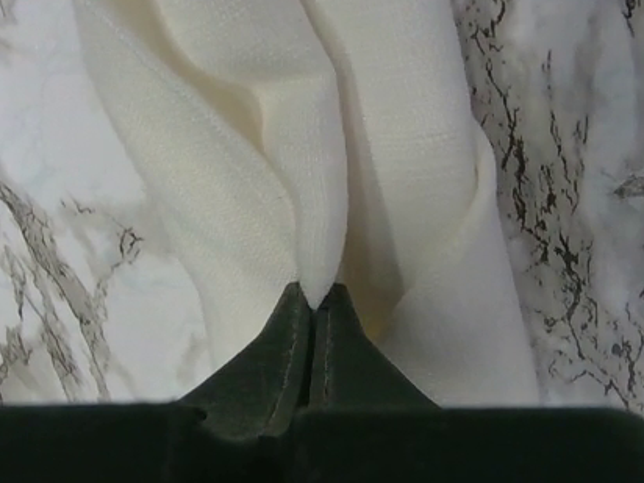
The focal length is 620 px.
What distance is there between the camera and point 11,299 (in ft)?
0.822

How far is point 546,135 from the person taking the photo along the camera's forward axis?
0.427ft

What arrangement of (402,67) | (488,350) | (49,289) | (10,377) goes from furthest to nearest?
1. (10,377)
2. (49,289)
3. (488,350)
4. (402,67)

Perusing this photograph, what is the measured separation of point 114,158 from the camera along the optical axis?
19.0 cm

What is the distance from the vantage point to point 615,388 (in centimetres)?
15.0

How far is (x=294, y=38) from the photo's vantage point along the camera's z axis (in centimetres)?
12.3

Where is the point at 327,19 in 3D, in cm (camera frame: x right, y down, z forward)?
(0.1, -4.5, 12.2)

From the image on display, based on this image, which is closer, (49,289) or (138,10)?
(138,10)

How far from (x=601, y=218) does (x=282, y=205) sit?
71 millimetres

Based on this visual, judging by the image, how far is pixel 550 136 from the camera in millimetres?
130

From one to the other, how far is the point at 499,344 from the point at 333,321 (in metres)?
0.049

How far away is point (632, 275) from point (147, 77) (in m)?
0.119

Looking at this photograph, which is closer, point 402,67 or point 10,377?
point 402,67

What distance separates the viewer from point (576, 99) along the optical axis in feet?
0.407

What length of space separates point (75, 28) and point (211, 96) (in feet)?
0.209

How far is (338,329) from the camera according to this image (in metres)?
0.112

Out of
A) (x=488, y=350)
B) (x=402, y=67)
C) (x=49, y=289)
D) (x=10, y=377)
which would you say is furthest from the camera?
(x=10, y=377)

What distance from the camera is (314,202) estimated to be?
131 millimetres

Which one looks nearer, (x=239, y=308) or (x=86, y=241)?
(x=239, y=308)

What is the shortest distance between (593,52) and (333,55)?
5.2 cm

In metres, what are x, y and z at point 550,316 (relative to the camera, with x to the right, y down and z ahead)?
(0.056, 0.018, 0.149)

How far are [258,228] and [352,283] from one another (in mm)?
26

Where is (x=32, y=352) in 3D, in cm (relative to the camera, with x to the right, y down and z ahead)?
(-12.1, 4.6, 26.1)
